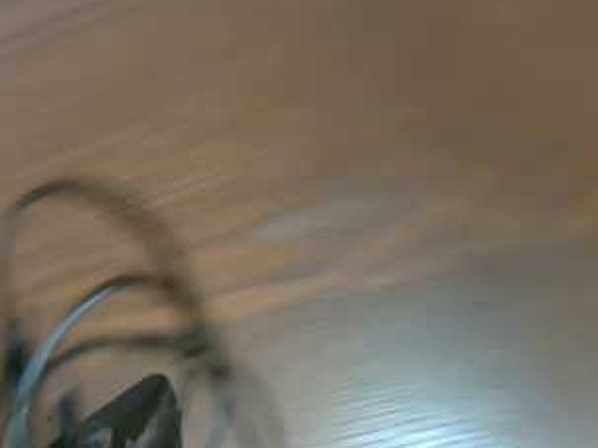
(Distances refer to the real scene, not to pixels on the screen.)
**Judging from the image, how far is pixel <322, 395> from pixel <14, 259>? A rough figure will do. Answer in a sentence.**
Pixel <322, 395> and pixel <14, 259> sit about 21 centimeters from each other.

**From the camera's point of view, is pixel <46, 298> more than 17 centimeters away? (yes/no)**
Yes.

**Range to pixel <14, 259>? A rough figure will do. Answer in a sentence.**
In this image, the depth of pixel <14, 259> is roughly 42 centimeters.

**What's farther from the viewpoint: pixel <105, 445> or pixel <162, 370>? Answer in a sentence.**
From the camera's viewpoint, the farther of pixel <105, 445> and pixel <162, 370> is pixel <162, 370>.

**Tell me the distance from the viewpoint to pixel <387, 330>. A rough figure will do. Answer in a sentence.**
As far as I can tell, pixel <387, 330> is 33 centimeters from the camera.

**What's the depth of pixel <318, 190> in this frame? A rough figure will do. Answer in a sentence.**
From where the picture was taken, pixel <318, 190> is about 34 centimeters away.

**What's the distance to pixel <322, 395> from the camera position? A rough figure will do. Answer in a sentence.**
The estimated depth of pixel <322, 395> from the camera is 35 centimeters.

